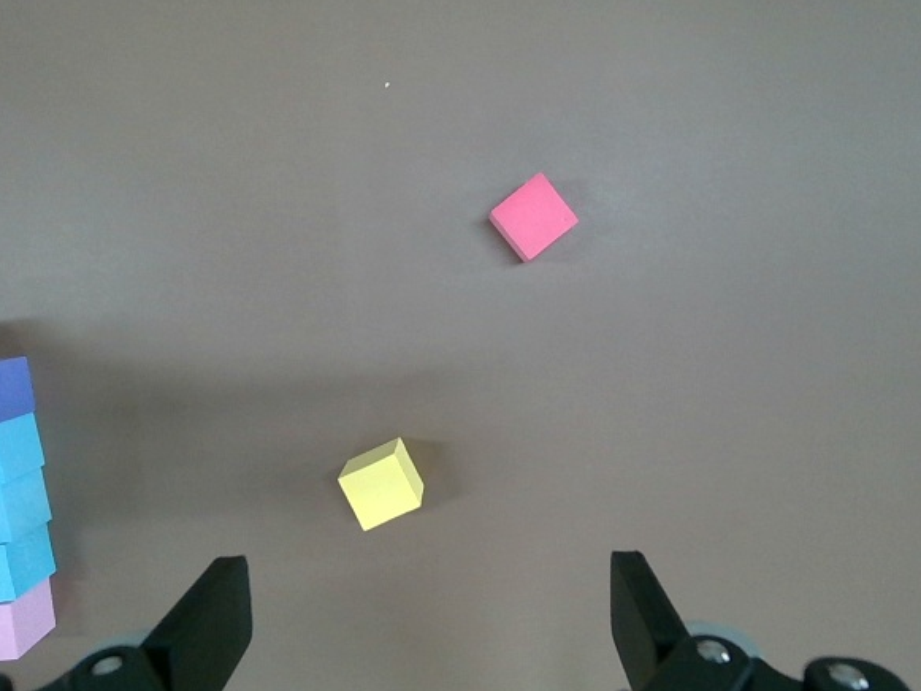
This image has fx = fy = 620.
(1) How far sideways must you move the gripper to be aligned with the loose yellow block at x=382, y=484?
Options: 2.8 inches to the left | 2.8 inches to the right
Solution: 2.8 inches to the left
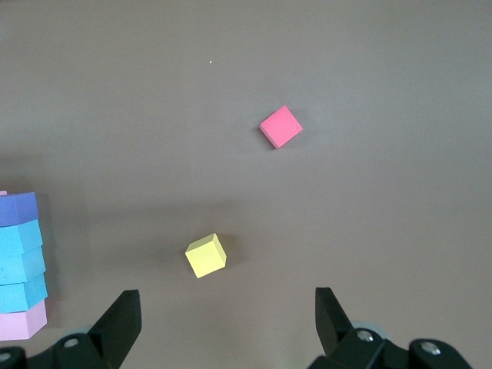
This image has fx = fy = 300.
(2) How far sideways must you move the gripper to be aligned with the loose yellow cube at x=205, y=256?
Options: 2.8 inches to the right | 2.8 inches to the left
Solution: 2.8 inches to the left
